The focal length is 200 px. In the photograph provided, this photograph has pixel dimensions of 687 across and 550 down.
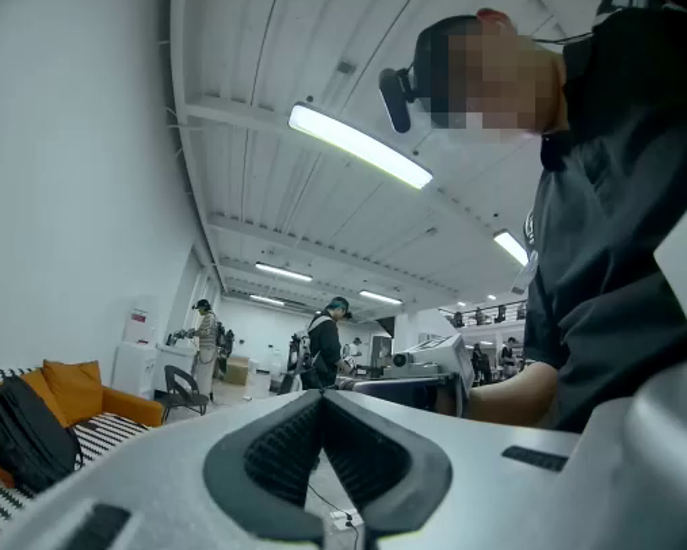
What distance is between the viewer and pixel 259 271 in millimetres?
4303

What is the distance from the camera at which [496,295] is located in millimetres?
4165

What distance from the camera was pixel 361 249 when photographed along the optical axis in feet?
11.53

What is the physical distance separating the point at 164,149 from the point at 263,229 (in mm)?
1850

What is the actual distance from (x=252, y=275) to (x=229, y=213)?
2.03 m

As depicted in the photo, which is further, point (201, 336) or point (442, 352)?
point (201, 336)

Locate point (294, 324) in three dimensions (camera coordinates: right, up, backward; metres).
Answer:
(-1.207, -1.236, -4.895)

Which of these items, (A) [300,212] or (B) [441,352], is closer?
(B) [441,352]

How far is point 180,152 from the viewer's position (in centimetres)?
157.9

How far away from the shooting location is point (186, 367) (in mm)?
2114

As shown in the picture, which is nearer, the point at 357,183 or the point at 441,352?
the point at 441,352

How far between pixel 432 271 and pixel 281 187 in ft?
10.32

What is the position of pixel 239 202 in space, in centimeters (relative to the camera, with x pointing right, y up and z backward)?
(-139.5, 101.7, -251.4)

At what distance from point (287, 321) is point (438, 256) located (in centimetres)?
363.2

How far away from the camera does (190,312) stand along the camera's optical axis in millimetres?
3562

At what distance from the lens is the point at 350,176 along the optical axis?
81.97 inches

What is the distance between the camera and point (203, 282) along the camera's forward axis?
3924 mm
